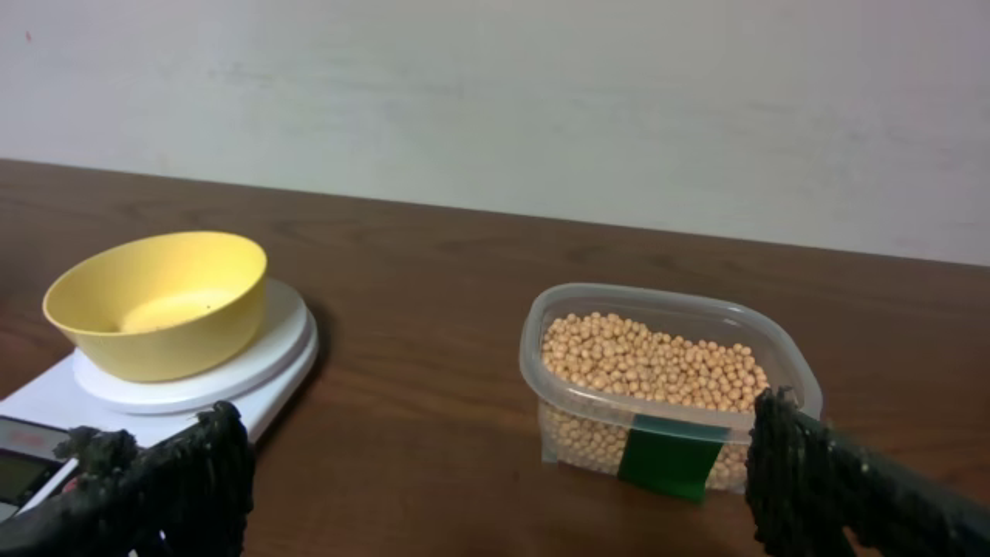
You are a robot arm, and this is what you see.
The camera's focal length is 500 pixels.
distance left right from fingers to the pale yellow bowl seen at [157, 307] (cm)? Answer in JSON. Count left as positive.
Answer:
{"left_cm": 23.1}
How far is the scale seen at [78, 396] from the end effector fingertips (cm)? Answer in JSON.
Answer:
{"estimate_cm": 32.4}
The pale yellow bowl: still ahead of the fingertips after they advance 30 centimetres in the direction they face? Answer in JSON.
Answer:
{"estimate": false}
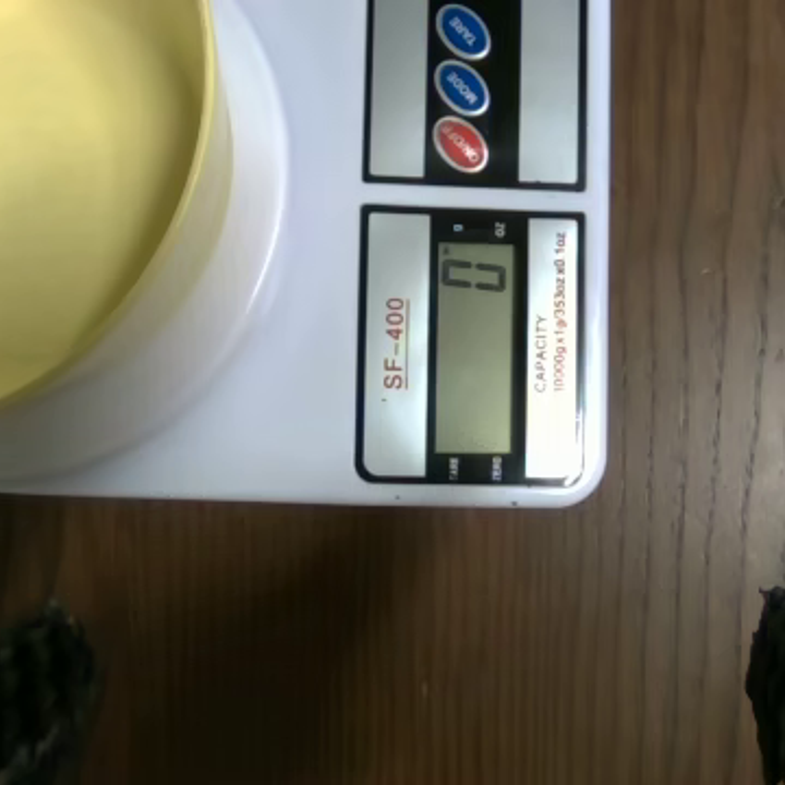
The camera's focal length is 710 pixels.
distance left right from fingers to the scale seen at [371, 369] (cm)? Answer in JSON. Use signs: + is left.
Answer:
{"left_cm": 1.2}
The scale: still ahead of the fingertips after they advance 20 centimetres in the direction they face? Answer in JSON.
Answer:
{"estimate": false}
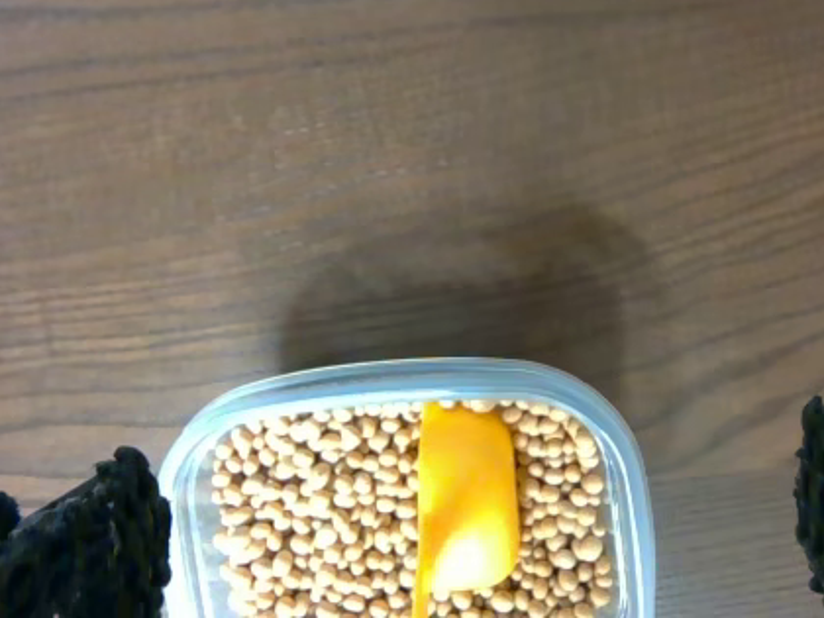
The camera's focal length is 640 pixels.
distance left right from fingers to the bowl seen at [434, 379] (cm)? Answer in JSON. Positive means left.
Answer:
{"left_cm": 0.8}
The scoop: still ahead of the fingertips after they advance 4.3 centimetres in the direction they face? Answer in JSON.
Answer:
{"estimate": true}
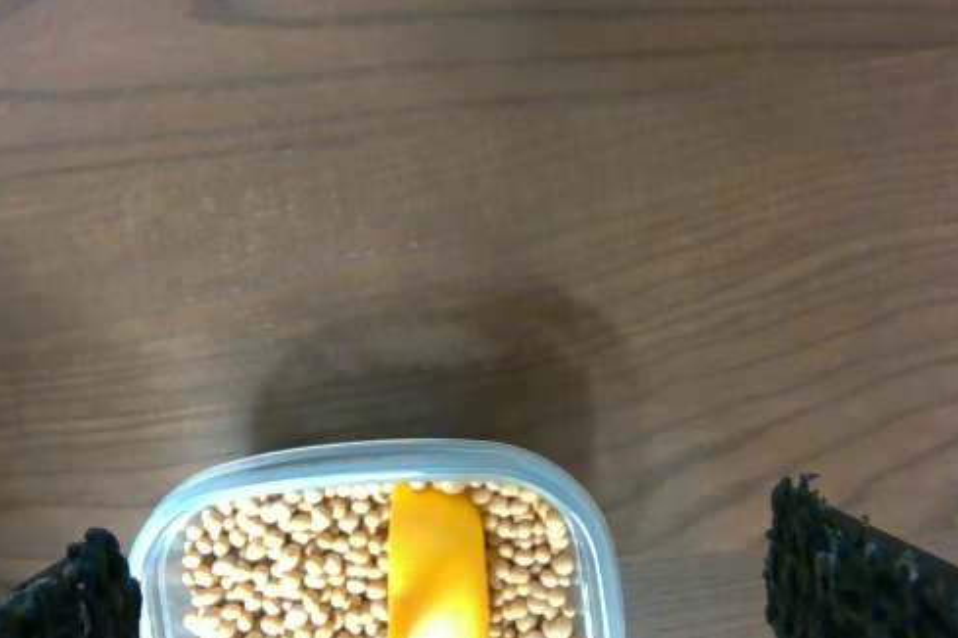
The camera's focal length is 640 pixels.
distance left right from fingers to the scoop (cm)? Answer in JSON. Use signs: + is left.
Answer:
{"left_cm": -0.4}
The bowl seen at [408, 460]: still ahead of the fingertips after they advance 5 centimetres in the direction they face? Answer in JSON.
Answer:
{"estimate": true}
